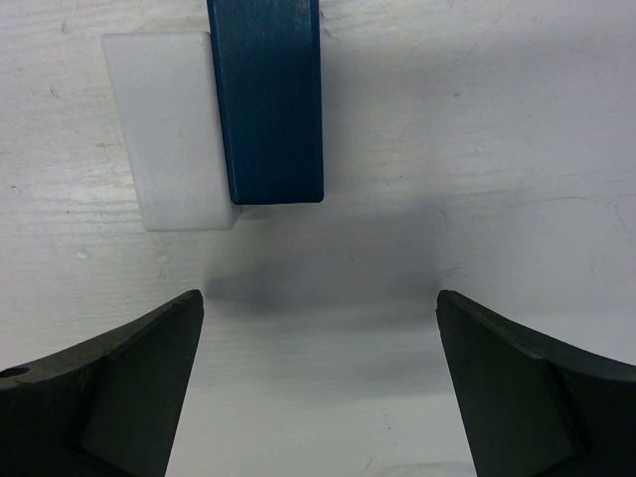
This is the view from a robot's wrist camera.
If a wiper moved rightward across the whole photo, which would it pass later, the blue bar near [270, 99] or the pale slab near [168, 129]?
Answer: The blue bar.
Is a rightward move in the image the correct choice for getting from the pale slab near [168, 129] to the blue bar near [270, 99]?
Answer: Yes.
